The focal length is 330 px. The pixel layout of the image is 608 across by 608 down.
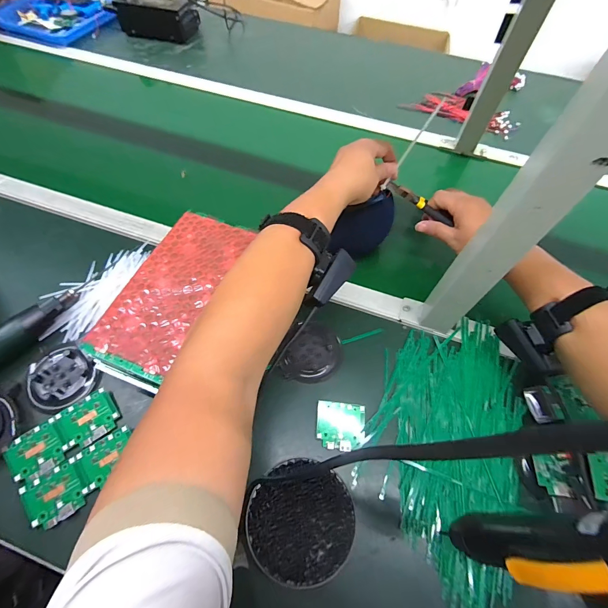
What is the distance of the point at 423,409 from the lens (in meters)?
0.42

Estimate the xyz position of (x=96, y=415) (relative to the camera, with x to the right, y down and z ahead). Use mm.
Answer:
(-253, 136, 397)

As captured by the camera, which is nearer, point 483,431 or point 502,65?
point 483,431

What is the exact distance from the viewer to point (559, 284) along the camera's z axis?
35.4cm

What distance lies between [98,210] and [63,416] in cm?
35.1

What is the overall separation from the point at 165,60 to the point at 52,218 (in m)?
0.55

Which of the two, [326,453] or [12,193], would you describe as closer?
[326,453]

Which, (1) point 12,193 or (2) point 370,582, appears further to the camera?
(1) point 12,193

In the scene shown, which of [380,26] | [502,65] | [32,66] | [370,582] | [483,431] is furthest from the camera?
[380,26]

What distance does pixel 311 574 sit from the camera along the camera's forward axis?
32.7cm

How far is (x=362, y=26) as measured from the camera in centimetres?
188.6

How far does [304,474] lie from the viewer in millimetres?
368

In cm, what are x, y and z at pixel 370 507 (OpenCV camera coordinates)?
(7.3, 22.6, 36.1)

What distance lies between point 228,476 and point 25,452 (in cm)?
32.1

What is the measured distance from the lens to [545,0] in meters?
0.48

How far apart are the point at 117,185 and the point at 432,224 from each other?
134.7cm

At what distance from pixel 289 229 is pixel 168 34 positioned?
94.8 cm

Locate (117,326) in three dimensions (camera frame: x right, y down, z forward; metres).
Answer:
(-0.195, 0.024, 0.340)

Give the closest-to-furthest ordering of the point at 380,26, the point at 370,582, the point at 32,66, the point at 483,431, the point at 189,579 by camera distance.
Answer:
the point at 189,579, the point at 370,582, the point at 483,431, the point at 32,66, the point at 380,26

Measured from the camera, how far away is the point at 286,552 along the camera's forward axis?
0.34m

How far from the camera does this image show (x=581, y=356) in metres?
0.32

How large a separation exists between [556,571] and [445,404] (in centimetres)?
27.2

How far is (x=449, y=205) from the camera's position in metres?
0.43
